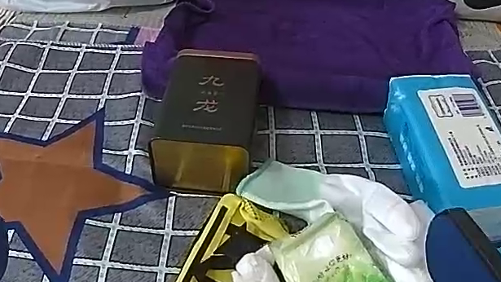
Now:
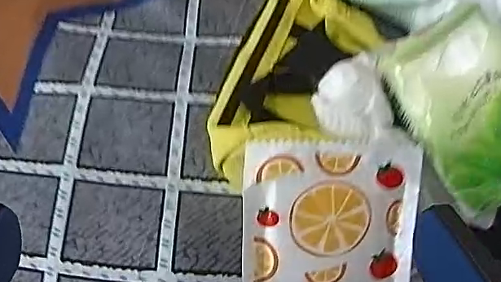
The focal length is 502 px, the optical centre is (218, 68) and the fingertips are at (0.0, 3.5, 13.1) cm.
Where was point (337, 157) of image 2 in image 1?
out of view
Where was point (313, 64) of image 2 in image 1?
[237, 251]
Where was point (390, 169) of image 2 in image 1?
out of view
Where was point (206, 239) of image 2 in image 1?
out of view
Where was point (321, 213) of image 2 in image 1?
out of view
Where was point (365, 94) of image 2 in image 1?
[261, 271]
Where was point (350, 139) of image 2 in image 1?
out of view
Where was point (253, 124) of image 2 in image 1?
out of view
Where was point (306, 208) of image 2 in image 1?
out of view
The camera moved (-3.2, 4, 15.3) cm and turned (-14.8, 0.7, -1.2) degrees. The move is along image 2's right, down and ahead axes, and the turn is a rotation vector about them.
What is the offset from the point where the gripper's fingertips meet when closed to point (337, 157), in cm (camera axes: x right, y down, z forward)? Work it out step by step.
Same point in image 1: out of view, so can't triangulate
Depth by eye: about 17.0 cm
Right of the camera: about 4.2 cm
Down from the camera: about 3.1 cm
From the fingertips = (right, down, depth) - fingertips = (4.2, 3.1, 17.0) - (0.0, 3.5, 13.1) = (4.2, -0.4, 3.9) cm
Between the fingers? no
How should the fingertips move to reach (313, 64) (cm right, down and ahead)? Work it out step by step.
Same point in image 1: (237, 251)
Lens distortion: small
Corrected for the turn = (237, 251) rotated by (14.8, -0.7, 1.2) degrees = (228, 114)
Disparity in x = 228 - 313 = -85 px
Pixels from centre = 228 - 218 = 10 px
Depth = (focal length * move right - pixels from centre * move ahead) / disparity = (502 * (-3.2) - 10 * 15.3) / (-85) = (-1606.4 - 153) / (-85) = -1759.4 / (-85) = 20.7 cm
Right of the camera = (x - centre x) * depth / focal length = (313 - 218) * 20.7 / 502 = 3.9 cm
Down from the camera = (y - centre y) * depth / focal length = (64 - 68) * 20.7 / 502 = -0.2 cm
From the fingertips = (right, down, depth) - fingertips = (3.9, -0.2, 20.7) - (0.0, 3.5, 13.1) = (3.9, -3.7, 7.6) cm
Between the fingers? no
